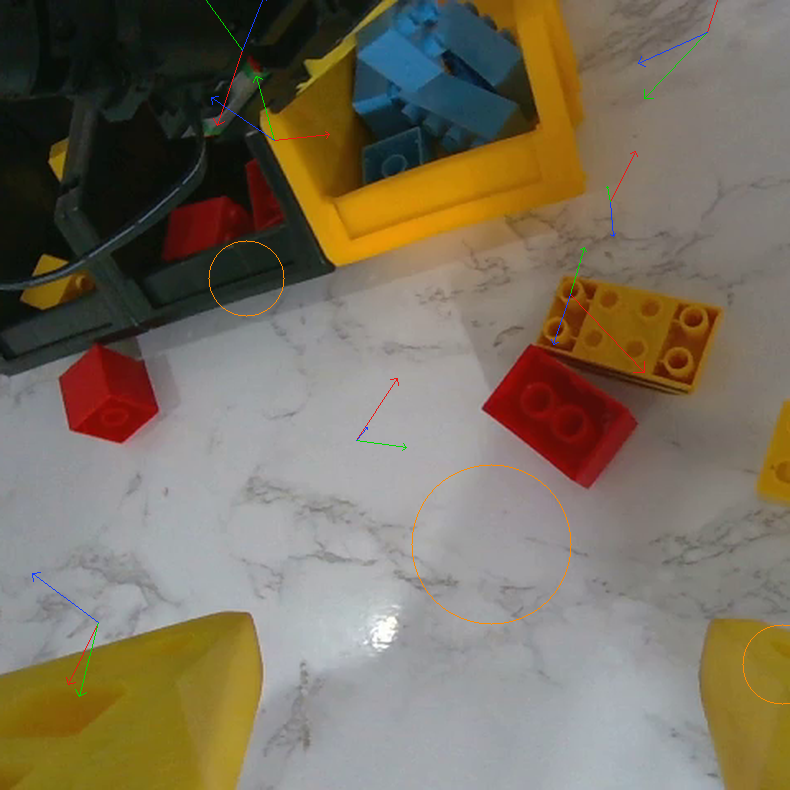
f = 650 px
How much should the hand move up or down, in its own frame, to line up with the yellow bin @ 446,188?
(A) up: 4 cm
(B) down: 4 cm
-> A
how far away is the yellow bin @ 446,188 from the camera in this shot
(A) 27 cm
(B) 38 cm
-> A
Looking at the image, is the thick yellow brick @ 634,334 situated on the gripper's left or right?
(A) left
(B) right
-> B
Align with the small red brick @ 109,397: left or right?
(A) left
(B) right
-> A
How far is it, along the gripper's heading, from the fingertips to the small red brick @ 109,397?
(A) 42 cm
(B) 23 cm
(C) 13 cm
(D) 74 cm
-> B
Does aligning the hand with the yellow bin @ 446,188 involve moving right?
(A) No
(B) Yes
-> A
